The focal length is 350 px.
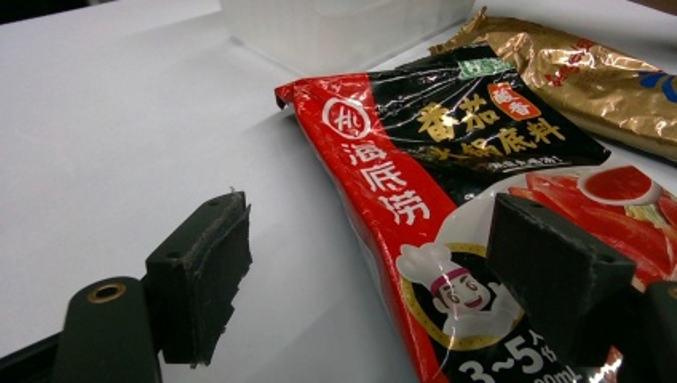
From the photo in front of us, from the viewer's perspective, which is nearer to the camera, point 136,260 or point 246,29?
point 136,260

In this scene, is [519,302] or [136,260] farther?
[136,260]

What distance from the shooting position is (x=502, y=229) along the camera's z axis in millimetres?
86

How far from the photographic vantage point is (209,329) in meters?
0.072

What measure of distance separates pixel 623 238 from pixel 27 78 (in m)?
0.352

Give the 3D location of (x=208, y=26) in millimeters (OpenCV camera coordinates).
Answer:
(-119, -151, 314)

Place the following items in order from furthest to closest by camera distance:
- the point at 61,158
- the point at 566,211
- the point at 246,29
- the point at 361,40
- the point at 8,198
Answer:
the point at 246,29 → the point at 361,40 → the point at 61,158 → the point at 8,198 → the point at 566,211

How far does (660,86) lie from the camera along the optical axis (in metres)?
0.210

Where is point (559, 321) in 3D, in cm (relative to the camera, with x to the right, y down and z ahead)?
(4.4, 2.6, 6.8)

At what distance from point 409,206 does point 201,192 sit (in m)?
0.104

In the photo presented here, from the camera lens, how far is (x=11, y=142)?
0.643ft

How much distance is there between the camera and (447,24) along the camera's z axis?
32.1 centimetres

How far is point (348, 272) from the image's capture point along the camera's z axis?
147 millimetres

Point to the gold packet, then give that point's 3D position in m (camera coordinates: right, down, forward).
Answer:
(593,72), at (0.170, -0.080, 0.229)

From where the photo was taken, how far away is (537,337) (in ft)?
0.302

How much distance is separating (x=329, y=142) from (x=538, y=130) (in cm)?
11.3

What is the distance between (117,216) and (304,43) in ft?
0.494

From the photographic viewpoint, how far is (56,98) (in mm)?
227
